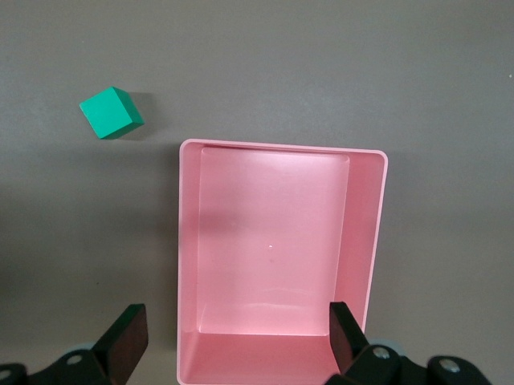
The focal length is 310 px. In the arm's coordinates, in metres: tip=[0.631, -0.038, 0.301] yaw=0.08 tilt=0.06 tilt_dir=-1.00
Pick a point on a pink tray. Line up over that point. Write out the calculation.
Pink tray: at (279, 220)
Going straight down, the gripper lands at: (243, 199)
Error right in the picture: about 0.053 m
Error up in the picture: about -0.032 m
Picture right, in the arm's axes = (cos(yaw), sin(yaw)) = (cos(0.08), sin(0.08)) = (0.997, 0.080)
Picture up, in the arm's axes = (-sin(yaw), cos(yaw)) = (-0.080, 0.997)
Move = error right * picture right + error up * picture up = 0.053 * (0.997, 0.080) + (-0.032) * (-0.080, 0.997) = (0.055, -0.028) m
Target = tip + move = (0.631, -0.038) + (0.055, -0.028) = (0.686, -0.066) m
Distance to move = sqrt(0.055^2 + (-0.028)^2) = 0.062 m
Lined up before moving (within 0.02 m)? 0.062 >= 0.02, so no
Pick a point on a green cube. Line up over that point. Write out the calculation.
Green cube: at (111, 112)
Going straight down, the gripper lands at: (243, 199)
Error right in the picture: about -0.163 m
Error up in the picture: about 0.122 m
Picture right, in the arm's axes = (cos(yaw), sin(yaw)) = (cos(0.08), sin(0.08)) = (0.997, 0.080)
Picture up, in the arm's axes = (-sin(yaw), cos(yaw)) = (-0.080, 0.997)
Move = error right * picture right + error up * picture up = -0.163 * (0.997, 0.080) + 0.122 * (-0.080, 0.997) = (-0.172, 0.109) m
Target = tip + move = (0.631, -0.038) + (-0.172, 0.109) = (0.459, 0.071) m
Distance to move = sqrt((-0.172)^2 + 0.109^2) = 0.204 m
Lined up before moving (within 0.02 m)? 0.204 >= 0.02, so no
